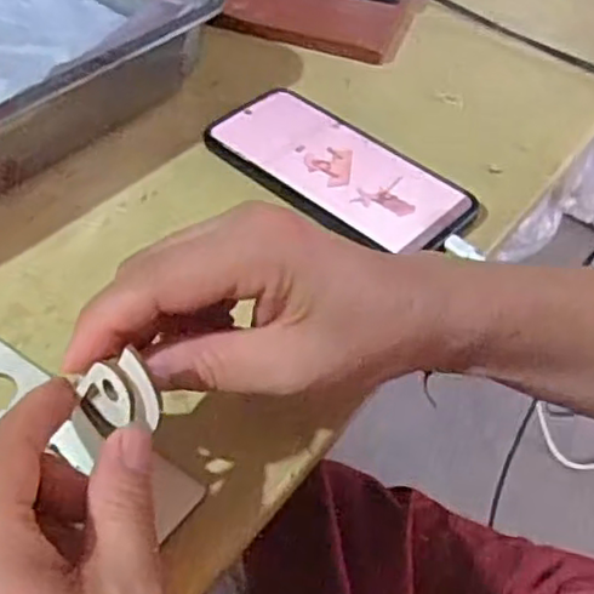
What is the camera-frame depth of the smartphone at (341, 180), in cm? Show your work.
Edges: (228, 114), (447, 240)
Physical size across the line of sight ≈ 15.1 cm
Size in the image = √((447 - 228)² + (240 - 114)²) = 253 px
Focal length ≈ 810 px
Depth = focal length · physical size / size in the image = 810 · 15.1 / 253 = 48.3 cm
